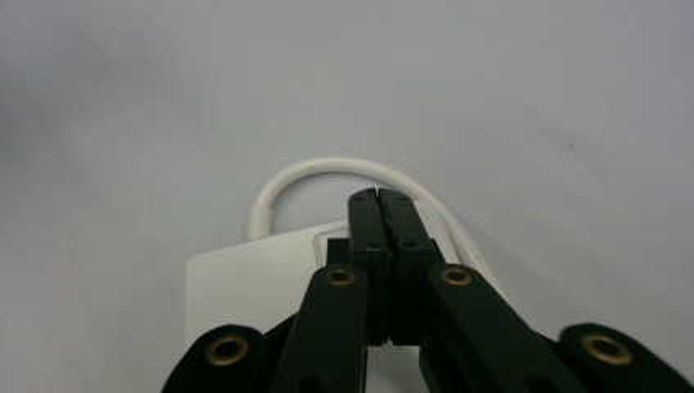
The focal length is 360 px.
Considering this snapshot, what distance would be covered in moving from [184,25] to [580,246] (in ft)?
0.820

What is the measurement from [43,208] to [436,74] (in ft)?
0.654

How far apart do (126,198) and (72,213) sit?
0.077 ft

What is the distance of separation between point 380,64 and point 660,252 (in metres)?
0.150

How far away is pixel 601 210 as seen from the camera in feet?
0.469

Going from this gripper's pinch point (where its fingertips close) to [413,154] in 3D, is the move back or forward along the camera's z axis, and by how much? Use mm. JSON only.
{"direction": "forward", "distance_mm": 50}

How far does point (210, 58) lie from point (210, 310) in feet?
0.519

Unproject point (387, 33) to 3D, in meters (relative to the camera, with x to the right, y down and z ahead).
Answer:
(0.024, -0.096, 0.210)

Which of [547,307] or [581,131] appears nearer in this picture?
[547,307]

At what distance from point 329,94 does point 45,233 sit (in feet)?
0.470

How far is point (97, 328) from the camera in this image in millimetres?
129

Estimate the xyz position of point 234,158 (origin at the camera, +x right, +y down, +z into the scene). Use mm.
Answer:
(-52, -18, 167)

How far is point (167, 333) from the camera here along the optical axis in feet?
0.417

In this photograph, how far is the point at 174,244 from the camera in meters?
0.145

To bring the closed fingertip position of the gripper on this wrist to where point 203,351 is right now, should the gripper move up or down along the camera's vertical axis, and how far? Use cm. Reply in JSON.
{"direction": "down", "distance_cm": 1.8}

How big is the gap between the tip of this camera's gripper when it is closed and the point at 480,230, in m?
0.053

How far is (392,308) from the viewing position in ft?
0.258

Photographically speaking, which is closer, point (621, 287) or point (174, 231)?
point (621, 287)

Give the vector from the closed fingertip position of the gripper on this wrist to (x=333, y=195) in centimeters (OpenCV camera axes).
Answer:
(-1.5, -0.7, 4.0)

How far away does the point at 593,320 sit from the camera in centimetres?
12.1

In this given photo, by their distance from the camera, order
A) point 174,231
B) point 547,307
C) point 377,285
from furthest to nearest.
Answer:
point 174,231 → point 547,307 → point 377,285

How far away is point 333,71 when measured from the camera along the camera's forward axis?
19.6 cm

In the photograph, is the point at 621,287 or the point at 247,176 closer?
the point at 621,287

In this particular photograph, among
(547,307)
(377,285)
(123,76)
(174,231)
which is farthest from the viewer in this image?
(123,76)

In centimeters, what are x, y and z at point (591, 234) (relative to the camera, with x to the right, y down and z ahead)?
(9.6, 1.5, 13.8)

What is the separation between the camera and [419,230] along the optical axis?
83 mm

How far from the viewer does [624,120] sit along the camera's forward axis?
167mm
